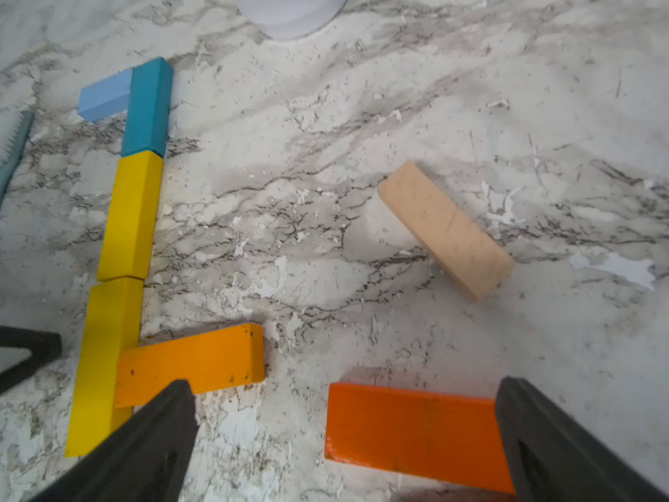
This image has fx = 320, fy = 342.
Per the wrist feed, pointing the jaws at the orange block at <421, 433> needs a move down.
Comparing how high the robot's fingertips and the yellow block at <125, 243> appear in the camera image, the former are lower.
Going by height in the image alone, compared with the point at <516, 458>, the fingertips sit higher.
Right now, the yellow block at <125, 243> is 195 mm from the gripper tips.
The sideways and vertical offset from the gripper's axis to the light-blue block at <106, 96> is 210 mm left and 51 mm up.
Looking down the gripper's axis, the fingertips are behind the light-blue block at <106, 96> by 235 mm.
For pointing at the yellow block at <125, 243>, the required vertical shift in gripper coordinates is down.
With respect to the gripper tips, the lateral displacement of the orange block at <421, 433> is 34 mm right.
